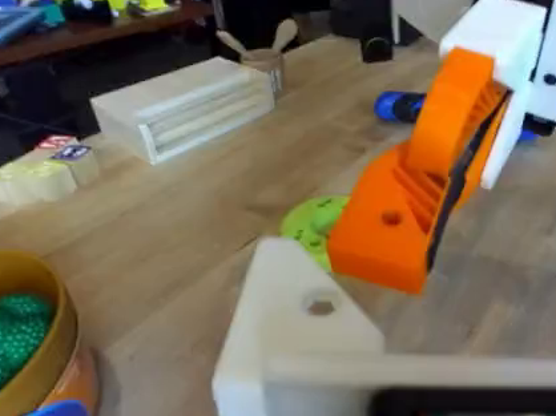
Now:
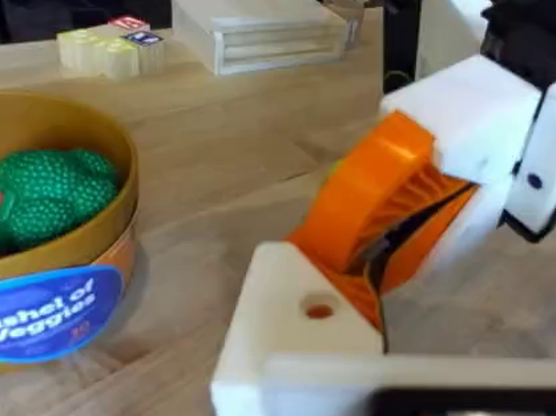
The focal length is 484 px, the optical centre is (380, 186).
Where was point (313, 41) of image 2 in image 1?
[240, 102]
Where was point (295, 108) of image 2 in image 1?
[238, 172]
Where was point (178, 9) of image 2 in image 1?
[101, 113]
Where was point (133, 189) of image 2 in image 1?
[68, 318]
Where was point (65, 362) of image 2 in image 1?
out of view
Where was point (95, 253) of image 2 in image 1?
[41, 394]
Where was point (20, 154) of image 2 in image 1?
out of view
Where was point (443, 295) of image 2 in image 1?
[418, 315]
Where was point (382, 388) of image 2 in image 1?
on the gripper
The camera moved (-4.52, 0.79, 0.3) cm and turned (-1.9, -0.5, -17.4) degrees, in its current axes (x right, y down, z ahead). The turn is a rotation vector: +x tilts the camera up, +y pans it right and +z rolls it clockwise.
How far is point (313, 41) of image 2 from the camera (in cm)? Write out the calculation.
Same point in image 1: (240, 102)
Lens distortion: small
With the camera's turn undone = (240, 102) rotated by (1.9, 0.5, 17.4) degrees = (278, 48)
Parallax in x = 278 - 313 = -35 px
Pixels from centre = 278 - 380 = -102 px
Depth = (focal length × move right - pixels from centre × move ahead) / parallax = (484 × (-4.52) - (-102) × 0.3) / (-35) = (-2187.68 - (-30.6)) / (-35) = -2157.08 / (-35) = 61.6 cm
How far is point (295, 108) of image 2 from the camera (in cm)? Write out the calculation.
Same point in image 1: (238, 172)
Lens distortion: small
With the camera's turn undone = (238, 172) rotated by (1.9, 0.5, 17.4) degrees = (255, 115)
Parallax in x = 255 - 295 = -40 px
Pixels from centre = 255 - 380 = -125 px
Depth = (focal length × move right - pixels from centre × move ahead) / parallax = (484 × (-4.52) - (-125) × 0.3) / (-40) = (-2187.68 - (-37.5)) / (-40) = -2150.18 / (-40) = 53.8 cm
